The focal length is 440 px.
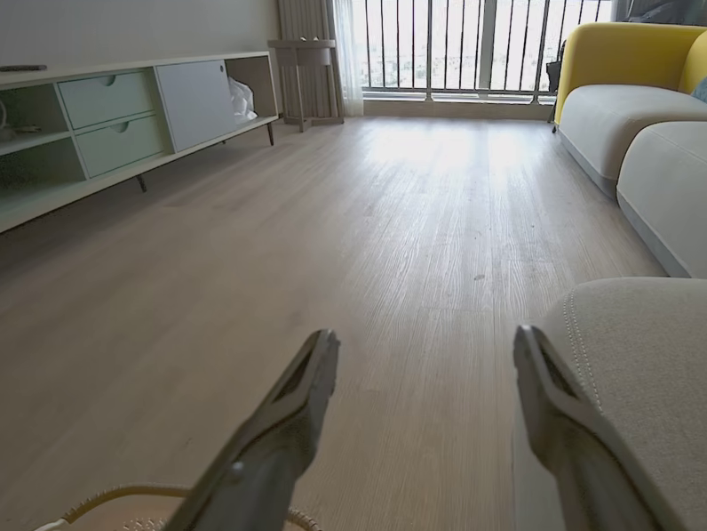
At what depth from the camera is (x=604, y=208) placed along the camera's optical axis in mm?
1532

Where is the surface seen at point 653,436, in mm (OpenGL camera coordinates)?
(198, -114, -264)

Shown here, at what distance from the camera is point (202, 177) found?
2.177 metres

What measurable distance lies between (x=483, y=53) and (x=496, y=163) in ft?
5.401

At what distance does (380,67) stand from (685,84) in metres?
2.242

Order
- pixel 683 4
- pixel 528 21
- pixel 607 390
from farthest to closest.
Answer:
pixel 528 21 → pixel 683 4 → pixel 607 390

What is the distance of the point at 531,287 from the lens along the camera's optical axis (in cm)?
109.5

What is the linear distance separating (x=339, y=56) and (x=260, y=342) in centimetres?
279.2

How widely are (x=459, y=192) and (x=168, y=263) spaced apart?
1.088 meters

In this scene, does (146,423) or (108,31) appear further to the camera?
(108,31)

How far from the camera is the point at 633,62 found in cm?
213.7

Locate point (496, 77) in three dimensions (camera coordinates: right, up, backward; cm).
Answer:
(112.7, 148.9, -337.6)

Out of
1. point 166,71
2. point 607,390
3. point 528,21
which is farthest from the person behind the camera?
point 528,21

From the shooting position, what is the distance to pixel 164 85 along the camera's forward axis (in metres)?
1.752

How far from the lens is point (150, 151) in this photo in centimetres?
176.7

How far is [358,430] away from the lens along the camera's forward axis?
74.3cm

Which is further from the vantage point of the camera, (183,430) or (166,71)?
(166,71)

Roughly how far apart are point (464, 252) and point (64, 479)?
103.2 centimetres

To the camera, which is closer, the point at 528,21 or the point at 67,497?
the point at 67,497

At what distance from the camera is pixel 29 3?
1.630 m

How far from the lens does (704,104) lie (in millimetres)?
1442

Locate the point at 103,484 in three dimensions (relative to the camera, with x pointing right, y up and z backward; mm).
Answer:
(-369, -326, -706)

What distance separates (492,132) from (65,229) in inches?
92.24
